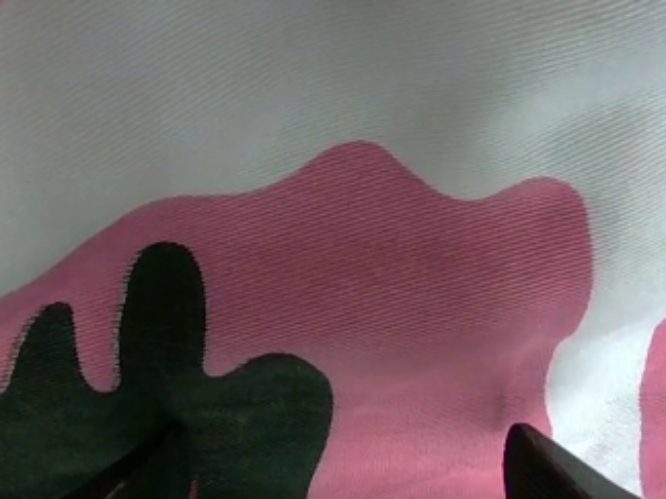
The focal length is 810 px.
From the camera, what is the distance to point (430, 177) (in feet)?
0.388

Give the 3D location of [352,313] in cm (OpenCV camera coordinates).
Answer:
(0.3, 1.1, 13.1)

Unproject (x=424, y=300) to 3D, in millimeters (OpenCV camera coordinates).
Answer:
(15, 9, 131)

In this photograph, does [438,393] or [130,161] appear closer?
[130,161]

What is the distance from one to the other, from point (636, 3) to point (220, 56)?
0.052 meters

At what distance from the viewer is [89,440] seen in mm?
138

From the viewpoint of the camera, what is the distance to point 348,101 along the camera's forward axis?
0.110m

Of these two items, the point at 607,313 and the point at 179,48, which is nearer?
the point at 179,48

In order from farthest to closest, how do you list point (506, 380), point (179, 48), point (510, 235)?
point (506, 380)
point (510, 235)
point (179, 48)

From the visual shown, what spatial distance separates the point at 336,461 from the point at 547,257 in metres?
0.056

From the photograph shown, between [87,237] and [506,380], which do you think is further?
[506,380]

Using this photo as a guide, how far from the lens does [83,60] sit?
102 mm

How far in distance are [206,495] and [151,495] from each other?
0.032m

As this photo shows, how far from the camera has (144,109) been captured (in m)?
0.107

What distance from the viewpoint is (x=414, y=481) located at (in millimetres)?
158

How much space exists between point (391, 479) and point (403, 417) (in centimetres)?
1.7

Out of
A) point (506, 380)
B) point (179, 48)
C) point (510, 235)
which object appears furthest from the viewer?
point (506, 380)

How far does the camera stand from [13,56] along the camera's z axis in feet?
0.328

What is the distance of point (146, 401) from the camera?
0.136m

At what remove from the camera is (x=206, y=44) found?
10.3 centimetres

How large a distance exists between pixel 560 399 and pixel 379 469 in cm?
3.8

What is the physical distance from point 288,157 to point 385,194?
15 millimetres

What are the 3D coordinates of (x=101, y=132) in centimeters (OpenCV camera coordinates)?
(-3.0, -1.5, 10.8)
